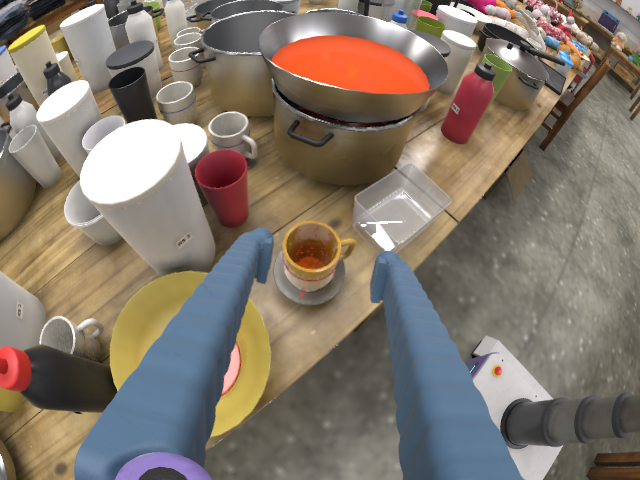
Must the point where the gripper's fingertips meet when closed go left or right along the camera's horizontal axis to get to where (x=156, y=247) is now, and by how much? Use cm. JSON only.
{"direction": "left", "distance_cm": 20.4}

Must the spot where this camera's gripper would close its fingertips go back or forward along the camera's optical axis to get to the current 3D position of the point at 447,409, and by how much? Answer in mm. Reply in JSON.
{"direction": "back", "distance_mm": 225}

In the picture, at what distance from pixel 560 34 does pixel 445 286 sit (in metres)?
1.85

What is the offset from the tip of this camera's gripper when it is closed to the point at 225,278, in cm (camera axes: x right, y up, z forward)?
(-5.3, 0.3, -14.3)

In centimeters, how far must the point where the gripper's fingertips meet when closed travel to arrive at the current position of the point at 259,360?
17.8

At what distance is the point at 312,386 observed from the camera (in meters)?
1.10

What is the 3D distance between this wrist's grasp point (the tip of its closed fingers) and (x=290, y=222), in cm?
24.1

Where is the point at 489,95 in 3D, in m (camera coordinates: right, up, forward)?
(0.360, 0.307, 0.545)

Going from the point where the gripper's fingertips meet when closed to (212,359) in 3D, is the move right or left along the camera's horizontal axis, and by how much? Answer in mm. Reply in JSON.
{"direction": "left", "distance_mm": 36}

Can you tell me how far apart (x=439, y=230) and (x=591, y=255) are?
73.41 inches

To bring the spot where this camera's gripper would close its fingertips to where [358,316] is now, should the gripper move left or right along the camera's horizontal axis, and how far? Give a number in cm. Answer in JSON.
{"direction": "right", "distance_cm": 5.6}

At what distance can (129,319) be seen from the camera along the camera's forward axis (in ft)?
1.19

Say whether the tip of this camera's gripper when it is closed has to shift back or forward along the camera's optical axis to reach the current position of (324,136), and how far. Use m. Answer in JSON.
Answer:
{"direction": "forward", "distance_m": 0.166}

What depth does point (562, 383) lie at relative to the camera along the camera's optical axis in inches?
44.18

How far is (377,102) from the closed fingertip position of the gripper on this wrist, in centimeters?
23.4

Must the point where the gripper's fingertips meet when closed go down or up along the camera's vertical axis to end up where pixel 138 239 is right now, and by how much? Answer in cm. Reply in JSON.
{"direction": "up", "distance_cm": 2.4}

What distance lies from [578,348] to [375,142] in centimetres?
168.6

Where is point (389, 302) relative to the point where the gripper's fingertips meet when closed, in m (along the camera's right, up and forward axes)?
(0.048, -0.021, -0.083)

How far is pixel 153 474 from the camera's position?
0.120 ft

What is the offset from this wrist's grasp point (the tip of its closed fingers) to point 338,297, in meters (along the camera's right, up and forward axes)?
(0.026, -0.064, 0.170)
